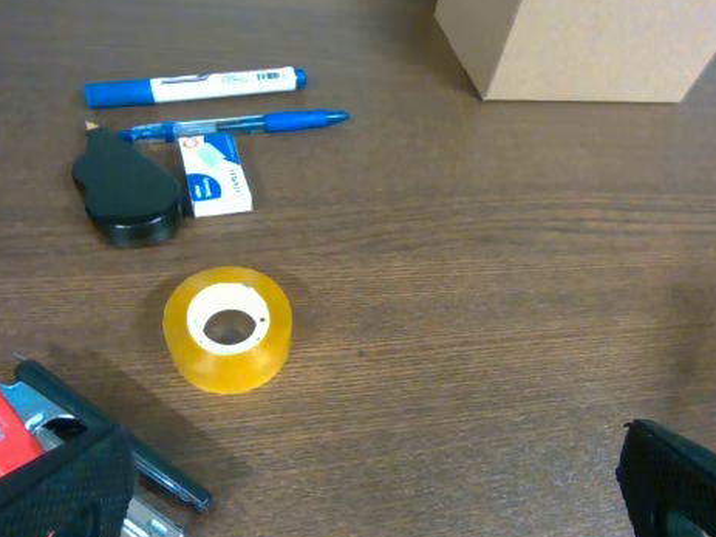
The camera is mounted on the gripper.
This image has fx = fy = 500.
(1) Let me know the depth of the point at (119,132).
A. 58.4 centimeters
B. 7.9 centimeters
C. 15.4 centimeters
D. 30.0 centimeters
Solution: D. 30.0 centimeters
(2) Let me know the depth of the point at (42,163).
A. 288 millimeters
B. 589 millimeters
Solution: A. 288 millimeters
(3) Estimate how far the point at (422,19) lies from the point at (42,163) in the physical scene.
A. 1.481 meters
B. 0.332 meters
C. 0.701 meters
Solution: B. 0.332 meters
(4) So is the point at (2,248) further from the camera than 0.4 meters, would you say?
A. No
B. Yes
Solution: A. No
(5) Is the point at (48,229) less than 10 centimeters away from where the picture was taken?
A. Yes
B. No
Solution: B. No
